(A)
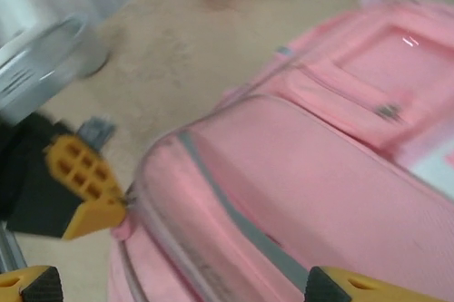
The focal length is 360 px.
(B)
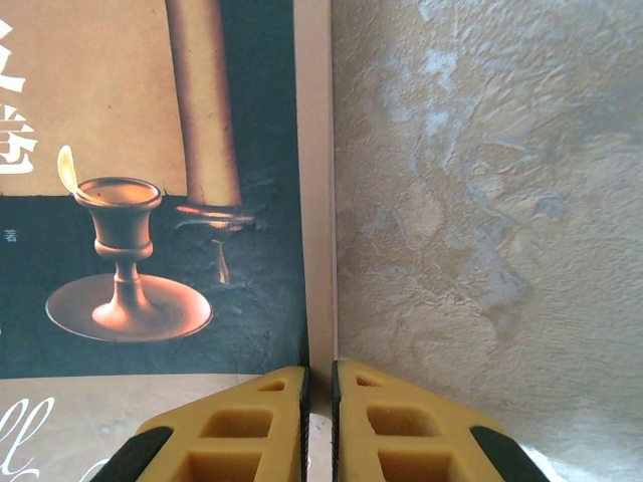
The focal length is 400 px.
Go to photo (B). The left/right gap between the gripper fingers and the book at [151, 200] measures 36 mm to the left.
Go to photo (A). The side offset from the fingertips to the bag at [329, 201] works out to 100 mm to the right.
